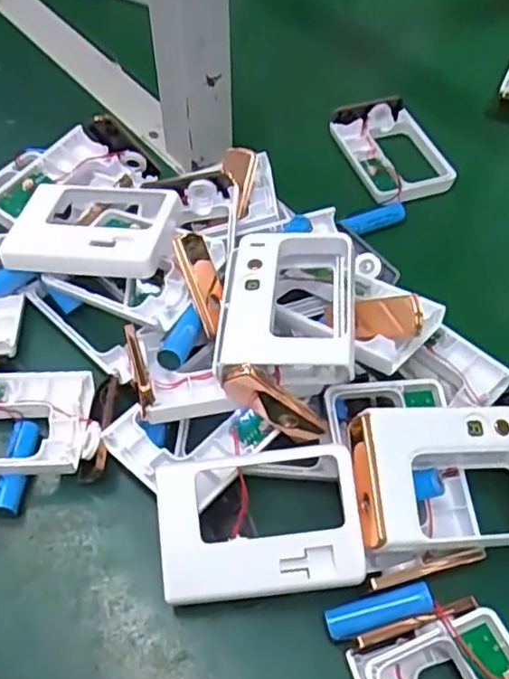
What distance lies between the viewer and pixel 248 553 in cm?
31.2

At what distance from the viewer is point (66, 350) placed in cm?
40.9

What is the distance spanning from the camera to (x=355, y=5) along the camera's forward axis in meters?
1.025

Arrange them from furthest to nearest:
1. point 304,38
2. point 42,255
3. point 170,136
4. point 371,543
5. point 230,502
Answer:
1. point 304,38
2. point 170,136
3. point 42,255
4. point 230,502
5. point 371,543

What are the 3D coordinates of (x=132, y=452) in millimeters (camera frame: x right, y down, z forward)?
(-63, 58, 347)

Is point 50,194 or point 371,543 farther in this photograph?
point 50,194

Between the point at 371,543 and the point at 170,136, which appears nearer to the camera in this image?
the point at 371,543

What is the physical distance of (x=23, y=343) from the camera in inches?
16.70

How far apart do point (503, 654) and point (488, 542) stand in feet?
0.155

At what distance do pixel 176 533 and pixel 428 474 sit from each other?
0.408 ft

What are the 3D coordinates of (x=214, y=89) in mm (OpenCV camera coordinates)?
(-27, -172, 467)

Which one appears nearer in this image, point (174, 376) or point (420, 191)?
point (174, 376)

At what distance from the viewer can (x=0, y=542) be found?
1.143ft

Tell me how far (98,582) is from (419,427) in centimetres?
17.4

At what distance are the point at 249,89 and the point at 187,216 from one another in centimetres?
79.9

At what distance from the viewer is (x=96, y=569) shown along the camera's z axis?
335mm

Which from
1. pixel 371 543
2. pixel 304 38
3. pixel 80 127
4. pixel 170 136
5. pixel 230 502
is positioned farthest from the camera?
pixel 304 38

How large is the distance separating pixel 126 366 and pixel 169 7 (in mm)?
216

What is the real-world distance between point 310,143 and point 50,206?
2.975ft

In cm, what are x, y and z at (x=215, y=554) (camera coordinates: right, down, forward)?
(-1.8, 10.1, 31.3)

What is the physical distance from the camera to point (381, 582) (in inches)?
12.09

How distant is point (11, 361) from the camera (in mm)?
401

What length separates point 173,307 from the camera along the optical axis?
1.227 feet
